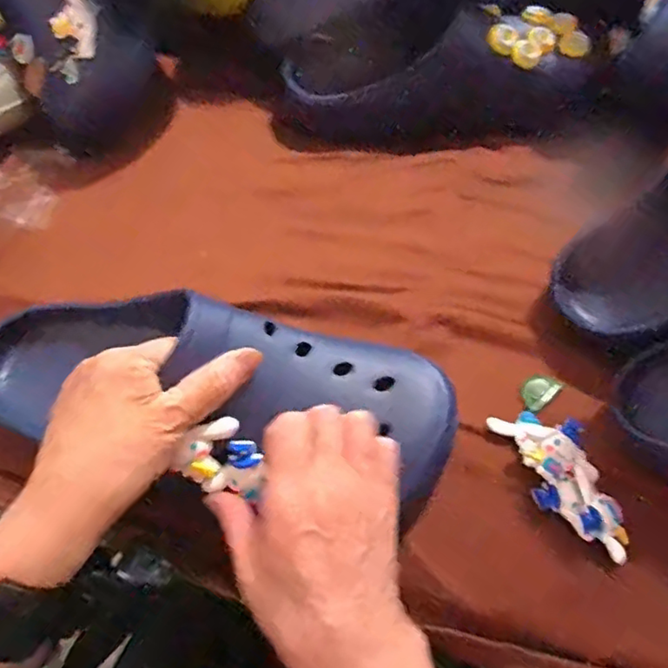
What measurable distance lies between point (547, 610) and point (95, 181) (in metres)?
0.473

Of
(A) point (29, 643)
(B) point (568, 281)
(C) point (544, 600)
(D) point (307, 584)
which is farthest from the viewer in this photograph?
(B) point (568, 281)

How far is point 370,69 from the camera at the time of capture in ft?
1.642

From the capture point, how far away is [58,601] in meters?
0.312

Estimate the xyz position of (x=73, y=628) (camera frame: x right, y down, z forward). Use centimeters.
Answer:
(-13.4, 15.2, 32.0)

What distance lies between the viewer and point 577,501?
0.370m

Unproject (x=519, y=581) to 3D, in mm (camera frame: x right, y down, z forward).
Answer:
(113, 150, 368)

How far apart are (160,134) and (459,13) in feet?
0.896

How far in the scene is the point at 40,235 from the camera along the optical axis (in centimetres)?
50.4

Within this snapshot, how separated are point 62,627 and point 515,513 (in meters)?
0.265

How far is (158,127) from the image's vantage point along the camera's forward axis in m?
0.522

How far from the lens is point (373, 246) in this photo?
1.791 feet

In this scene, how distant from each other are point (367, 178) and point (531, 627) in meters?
0.368

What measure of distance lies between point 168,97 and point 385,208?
0.703 feet

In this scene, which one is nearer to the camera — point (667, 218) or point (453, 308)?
point (667, 218)

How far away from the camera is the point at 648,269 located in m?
0.387

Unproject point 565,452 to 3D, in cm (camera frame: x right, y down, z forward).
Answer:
(14.5, 7.4, 37.6)

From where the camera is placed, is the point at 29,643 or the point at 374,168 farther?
the point at 374,168

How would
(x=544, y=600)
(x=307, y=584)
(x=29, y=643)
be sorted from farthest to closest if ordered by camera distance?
(x=544, y=600) → (x=29, y=643) → (x=307, y=584)

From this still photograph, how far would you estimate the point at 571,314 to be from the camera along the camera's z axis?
41.5cm

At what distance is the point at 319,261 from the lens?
55.0cm

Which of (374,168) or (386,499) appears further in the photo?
(374,168)

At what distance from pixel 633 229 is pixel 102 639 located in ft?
1.321
